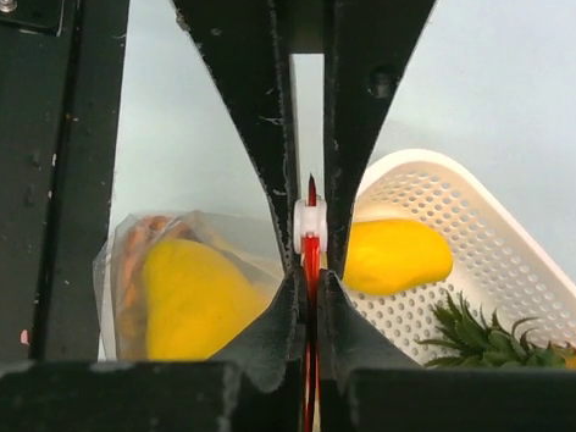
Tell me the distance between the camera and the spot at (356, 264).
Around 0.379 m.
Tell me the distance between the camera and the spot at (503, 55).
Around 0.580 m.
Tell me the distance between the camera and the spot at (25, 33).
Around 0.390 m.
Tell me the distance between the camera and the spot at (353, 84).
Around 0.114 m.
